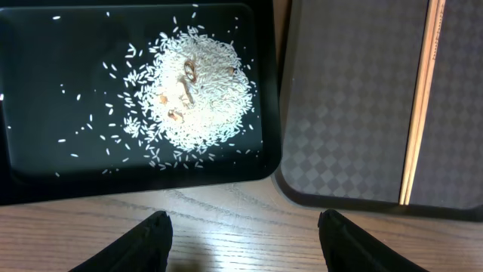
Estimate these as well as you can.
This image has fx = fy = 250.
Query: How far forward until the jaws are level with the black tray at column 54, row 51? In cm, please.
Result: 17.9 centimetres forward.
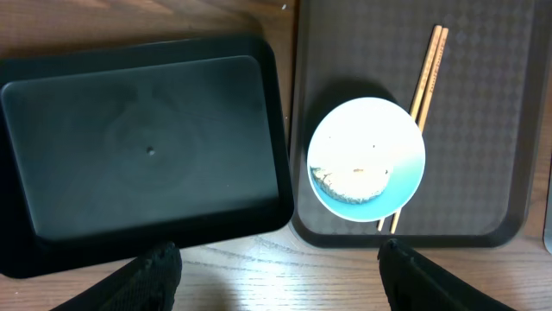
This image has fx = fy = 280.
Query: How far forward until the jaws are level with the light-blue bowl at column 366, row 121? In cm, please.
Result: 21.0 centimetres forward.
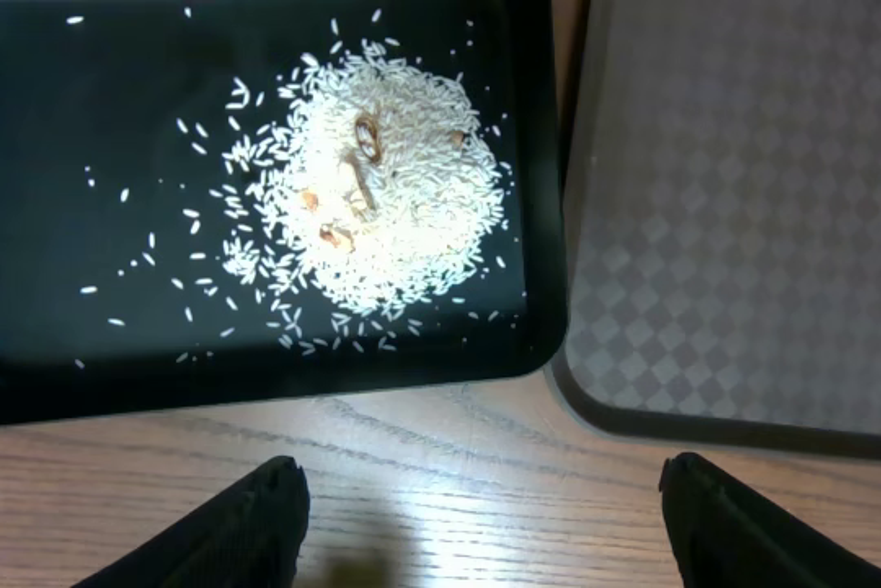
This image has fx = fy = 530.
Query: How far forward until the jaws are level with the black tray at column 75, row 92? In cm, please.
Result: 18.0 centimetres forward.
